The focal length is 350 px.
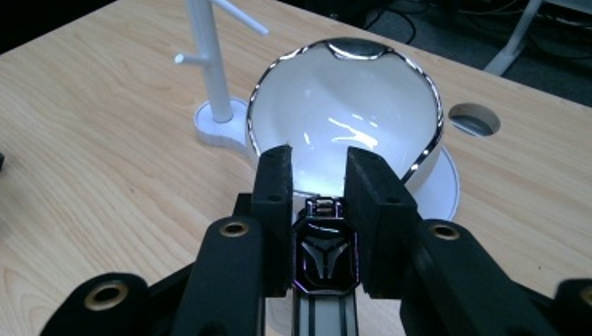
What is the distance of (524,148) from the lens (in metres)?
0.330

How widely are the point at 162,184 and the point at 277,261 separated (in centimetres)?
26.1

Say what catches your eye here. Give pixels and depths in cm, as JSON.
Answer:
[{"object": "watch", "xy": [320, 264], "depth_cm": 8.8}, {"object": "bowl", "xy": [343, 112], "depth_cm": 29.2}]

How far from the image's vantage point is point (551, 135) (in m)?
0.340

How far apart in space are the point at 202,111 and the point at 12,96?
0.244m

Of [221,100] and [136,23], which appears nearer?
[221,100]

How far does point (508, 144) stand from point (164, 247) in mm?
324

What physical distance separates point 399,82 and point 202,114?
0.638 feet

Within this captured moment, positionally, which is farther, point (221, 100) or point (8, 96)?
point (8, 96)

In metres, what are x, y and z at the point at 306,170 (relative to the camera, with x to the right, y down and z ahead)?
(0.008, 0.002, 0.267)

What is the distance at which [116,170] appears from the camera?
0.325 m

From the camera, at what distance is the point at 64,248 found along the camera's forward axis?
276mm

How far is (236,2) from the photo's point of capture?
1.721 ft

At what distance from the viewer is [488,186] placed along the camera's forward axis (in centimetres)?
30.3

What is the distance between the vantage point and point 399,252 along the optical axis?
0.079 m

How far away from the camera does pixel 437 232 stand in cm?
7.3

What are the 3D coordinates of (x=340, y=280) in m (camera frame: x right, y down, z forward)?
(0.011, 0.028, 0.086)

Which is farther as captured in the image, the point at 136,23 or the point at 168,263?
the point at 136,23
